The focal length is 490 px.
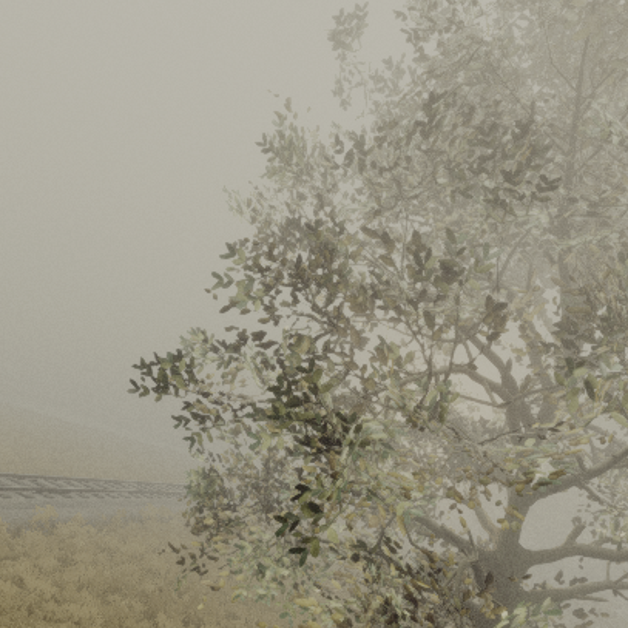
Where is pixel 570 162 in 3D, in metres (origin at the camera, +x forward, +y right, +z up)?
(8.34, 3.85, 2.30)

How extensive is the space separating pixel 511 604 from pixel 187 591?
335 inches

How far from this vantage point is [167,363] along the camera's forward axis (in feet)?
21.4

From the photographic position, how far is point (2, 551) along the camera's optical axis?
441 inches

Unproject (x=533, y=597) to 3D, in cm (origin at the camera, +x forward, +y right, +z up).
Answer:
(1000, 417, -556)

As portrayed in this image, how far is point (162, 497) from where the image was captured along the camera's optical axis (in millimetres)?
25125

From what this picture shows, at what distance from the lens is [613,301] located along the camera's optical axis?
21.4 feet

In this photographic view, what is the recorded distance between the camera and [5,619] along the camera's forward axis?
835cm

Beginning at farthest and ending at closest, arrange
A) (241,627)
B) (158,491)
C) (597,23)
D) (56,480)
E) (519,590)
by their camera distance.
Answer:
(158,491) > (56,480) > (241,627) > (519,590) > (597,23)

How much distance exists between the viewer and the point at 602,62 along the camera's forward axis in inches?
332

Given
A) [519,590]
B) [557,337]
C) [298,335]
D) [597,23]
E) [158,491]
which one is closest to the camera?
[298,335]

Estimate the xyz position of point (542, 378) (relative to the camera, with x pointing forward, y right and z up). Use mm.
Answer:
(10940, 4633, -1386)

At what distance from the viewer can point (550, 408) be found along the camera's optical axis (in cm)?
1095

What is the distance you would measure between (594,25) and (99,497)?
2121 centimetres

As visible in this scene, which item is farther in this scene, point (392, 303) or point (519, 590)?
point (519, 590)

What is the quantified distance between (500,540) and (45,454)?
24.7m

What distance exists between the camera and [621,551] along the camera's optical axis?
9836 millimetres

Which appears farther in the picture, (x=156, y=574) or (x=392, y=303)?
(x=156, y=574)

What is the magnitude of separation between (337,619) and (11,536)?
1107cm

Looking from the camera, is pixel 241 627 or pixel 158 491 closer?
pixel 241 627

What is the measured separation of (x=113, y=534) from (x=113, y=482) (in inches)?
301

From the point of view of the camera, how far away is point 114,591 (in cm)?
1177
